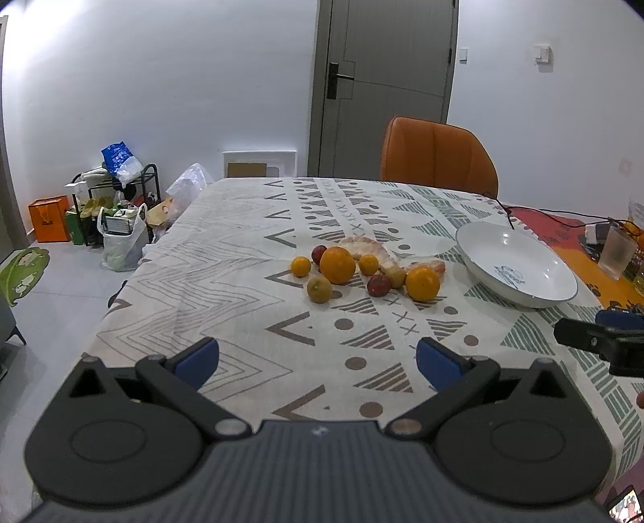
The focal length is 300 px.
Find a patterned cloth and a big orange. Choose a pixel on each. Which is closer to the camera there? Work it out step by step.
Patterned cloth: at (296, 358), depth ≈ 24.5 cm
Big orange: at (336, 262), depth ≈ 32.5 cm
Comparison: 24.5 < 32.5
Answer: patterned cloth
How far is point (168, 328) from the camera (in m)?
0.255
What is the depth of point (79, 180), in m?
1.431
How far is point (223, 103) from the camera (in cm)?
153.0
